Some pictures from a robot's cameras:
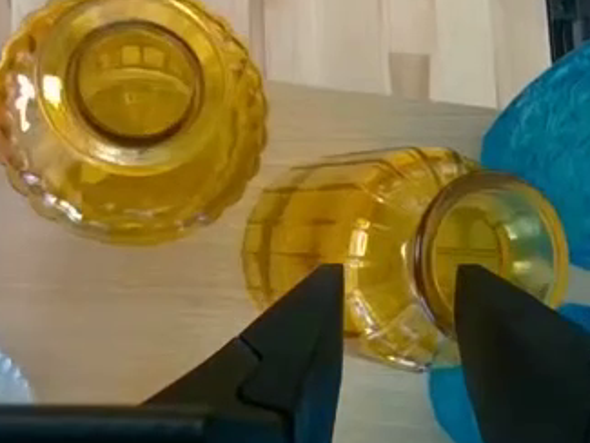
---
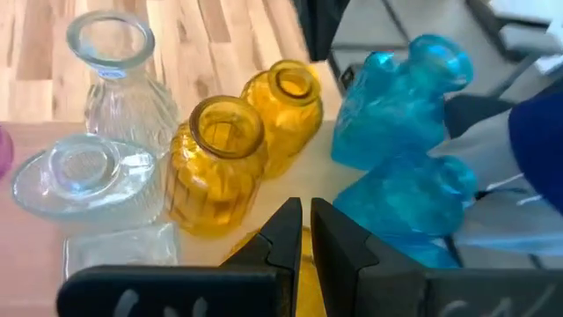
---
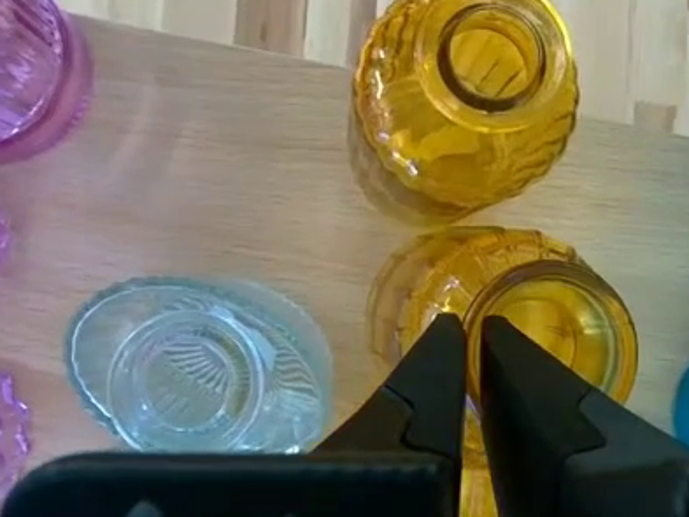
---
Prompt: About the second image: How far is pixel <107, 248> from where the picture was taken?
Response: 12.9 centimeters.

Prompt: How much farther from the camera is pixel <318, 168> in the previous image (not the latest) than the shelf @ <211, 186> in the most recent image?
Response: 5.6 centimeters.

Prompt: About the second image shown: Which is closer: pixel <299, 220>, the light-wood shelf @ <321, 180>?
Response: Pixel <299, 220>.

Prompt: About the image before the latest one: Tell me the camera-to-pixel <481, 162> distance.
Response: 94.1 centimeters.

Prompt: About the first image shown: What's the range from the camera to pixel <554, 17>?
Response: 42.1 centimeters.

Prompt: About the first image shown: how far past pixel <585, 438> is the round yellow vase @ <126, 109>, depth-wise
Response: 5.4 centimeters.

